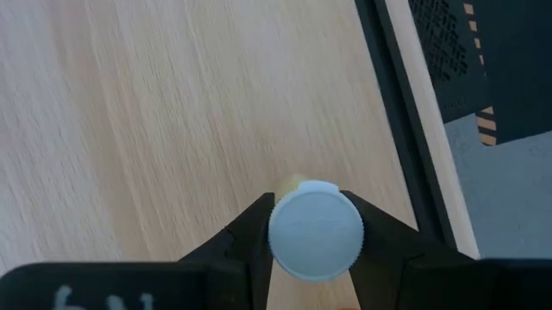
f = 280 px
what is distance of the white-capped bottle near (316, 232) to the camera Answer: 7.7 centimeters
